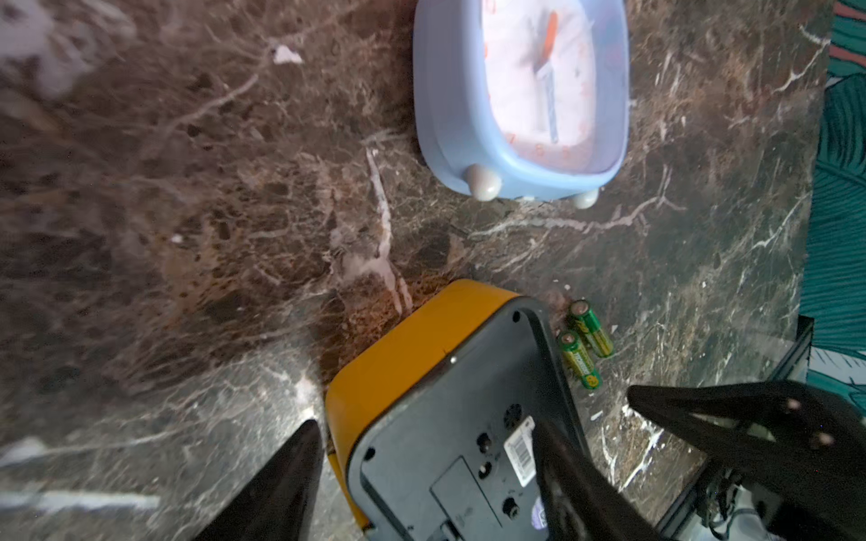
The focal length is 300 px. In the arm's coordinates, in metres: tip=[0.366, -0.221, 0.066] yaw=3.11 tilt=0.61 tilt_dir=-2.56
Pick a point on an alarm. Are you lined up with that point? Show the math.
Alarm: at (521, 66)
Going straight down, the gripper lands at: (404, 408)
Gap right in the image ≈ 0.050 m
Gap up in the image ≈ 0.117 m
Image right, in the arm's axes = (cos(yaw), sin(yaw)) = (cos(3.11), sin(3.11)) = (-1.000, 0.032)
Image up, in the arm's axes = (-sin(yaw), cos(yaw)) = (-0.032, -1.000)
Move = gap right * image right + gap up * image up = 0.050 * (-1.000, 0.032) + 0.117 * (-0.032, -1.000) = (-0.054, -0.115) m
Target = tip + move = (0.366, -0.221) + (-0.054, -0.115) = (0.312, -0.336) m
Length of the move = sqrt((-0.054)^2 + (-0.115)^2) = 0.127 m
Lined up (within 0.02 m)? 0.127 >= 0.02, so no
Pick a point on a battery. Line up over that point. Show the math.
Battery: at (584, 323)
Going straight down, the gripper lands at: (404, 408)
Gap right in the image ≈ 0.144 m
Gap up in the image ≈ -0.002 m
Image right, in the arm's axes = (cos(yaw), sin(yaw)) = (cos(3.11), sin(3.11)) = (-1.000, 0.032)
Image up, in the arm's axes = (-sin(yaw), cos(yaw)) = (-0.032, -1.000)
Move = gap right * image right + gap up * image up = 0.144 * (-1.000, 0.032) + (-0.002) * (-0.032, -1.000) = (-0.144, 0.007) m
Target = tip + move = (0.366, -0.221) + (-0.144, 0.007) = (0.222, -0.214) m
Length of the move = sqrt((-0.144)^2 + 0.007^2) = 0.144 m
Lined up already (within 0.02 m)? 0.144 >= 0.02, so no
